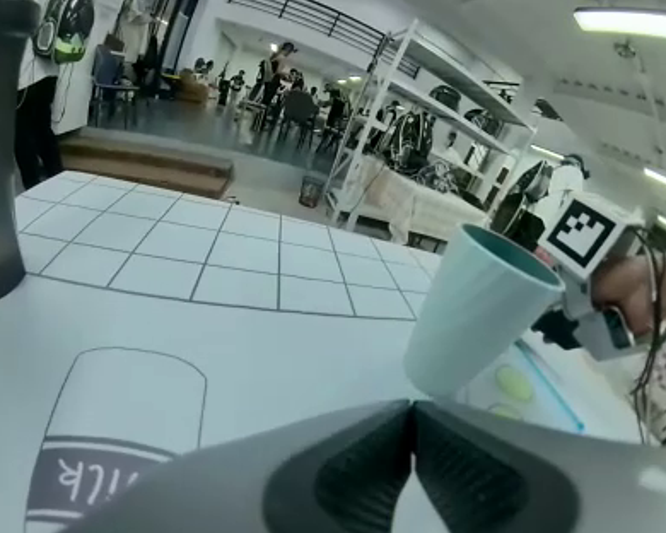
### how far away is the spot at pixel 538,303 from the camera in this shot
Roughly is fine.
11cm

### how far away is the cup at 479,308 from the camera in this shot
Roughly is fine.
12cm

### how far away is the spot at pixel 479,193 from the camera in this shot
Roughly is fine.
302cm

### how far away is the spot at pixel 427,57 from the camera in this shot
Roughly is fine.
190cm

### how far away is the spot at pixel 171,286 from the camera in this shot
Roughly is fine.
20cm

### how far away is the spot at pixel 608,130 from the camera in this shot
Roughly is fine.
230cm

